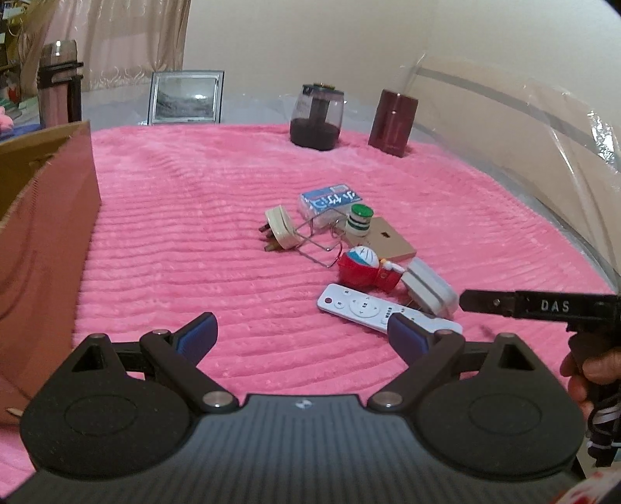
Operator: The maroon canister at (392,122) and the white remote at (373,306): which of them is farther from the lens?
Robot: maroon canister
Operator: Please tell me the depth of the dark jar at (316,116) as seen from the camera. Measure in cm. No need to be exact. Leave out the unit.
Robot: 65
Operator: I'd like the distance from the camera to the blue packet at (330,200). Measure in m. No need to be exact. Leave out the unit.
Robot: 0.39
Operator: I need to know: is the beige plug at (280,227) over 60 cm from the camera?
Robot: No.
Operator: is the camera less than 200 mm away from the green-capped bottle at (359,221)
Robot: No.
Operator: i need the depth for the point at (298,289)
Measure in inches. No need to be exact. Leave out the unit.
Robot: 12
